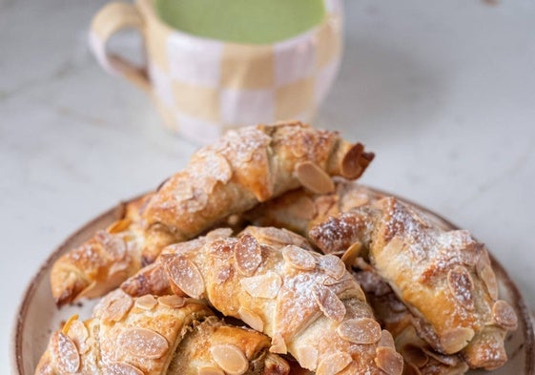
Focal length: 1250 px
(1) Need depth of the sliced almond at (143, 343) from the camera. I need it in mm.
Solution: Approx. 430mm
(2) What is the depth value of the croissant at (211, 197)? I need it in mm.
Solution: Approx. 479mm
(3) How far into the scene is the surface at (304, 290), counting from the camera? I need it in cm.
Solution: Approx. 42.9cm
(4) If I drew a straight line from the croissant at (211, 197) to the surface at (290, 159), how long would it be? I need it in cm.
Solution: Approx. 3.4cm
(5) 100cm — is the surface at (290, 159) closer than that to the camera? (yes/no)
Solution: Yes
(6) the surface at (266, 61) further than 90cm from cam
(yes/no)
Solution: No
